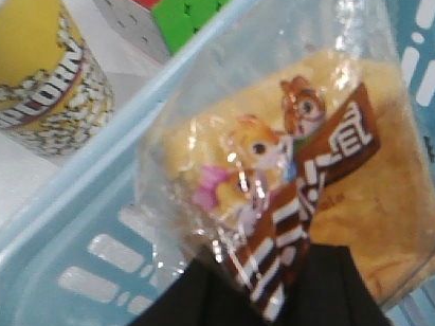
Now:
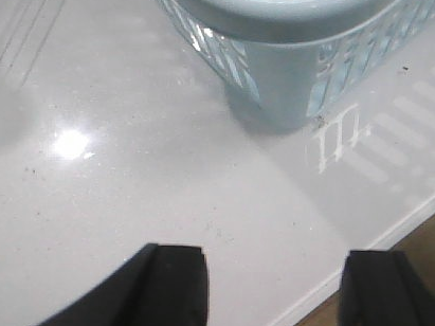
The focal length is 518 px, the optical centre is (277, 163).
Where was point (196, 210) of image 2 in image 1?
out of view
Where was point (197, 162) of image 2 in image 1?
out of view
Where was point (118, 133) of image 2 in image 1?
out of view
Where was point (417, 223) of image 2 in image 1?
out of view
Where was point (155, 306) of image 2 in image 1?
on the gripper
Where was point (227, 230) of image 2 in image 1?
out of view
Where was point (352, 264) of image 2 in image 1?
on the gripper
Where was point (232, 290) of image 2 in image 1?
out of view
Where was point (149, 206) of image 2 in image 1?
out of view
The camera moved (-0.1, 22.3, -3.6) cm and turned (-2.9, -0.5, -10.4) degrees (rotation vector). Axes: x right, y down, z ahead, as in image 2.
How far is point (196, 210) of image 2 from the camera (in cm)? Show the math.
In image 1: out of view, so can't triangulate
Depth ≈ 35.3 cm
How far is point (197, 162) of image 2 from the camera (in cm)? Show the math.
In image 1: out of view, so can't triangulate
Depth ≈ 36.5 cm
